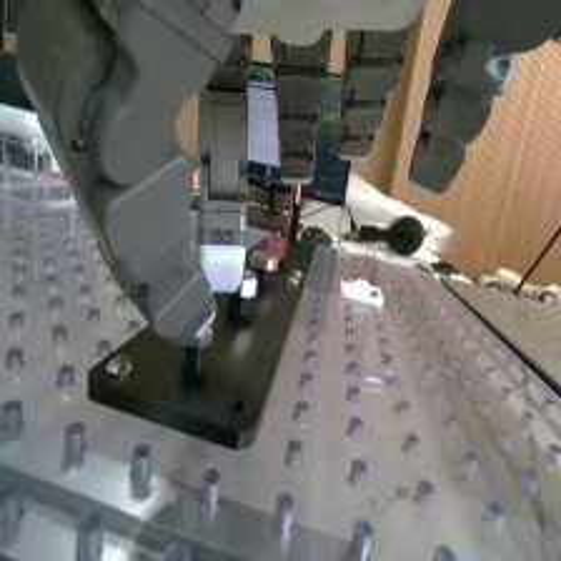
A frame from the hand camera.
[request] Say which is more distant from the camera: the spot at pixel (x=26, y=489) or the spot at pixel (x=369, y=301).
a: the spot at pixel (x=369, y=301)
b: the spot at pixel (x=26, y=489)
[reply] a
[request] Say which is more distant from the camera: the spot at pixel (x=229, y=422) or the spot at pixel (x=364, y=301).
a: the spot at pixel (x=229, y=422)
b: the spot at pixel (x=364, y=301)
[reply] b
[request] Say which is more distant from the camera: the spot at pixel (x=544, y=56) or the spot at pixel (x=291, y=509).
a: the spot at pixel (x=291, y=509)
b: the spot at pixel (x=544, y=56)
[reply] b
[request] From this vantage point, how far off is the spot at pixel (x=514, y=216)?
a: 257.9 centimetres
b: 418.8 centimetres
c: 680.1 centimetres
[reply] a
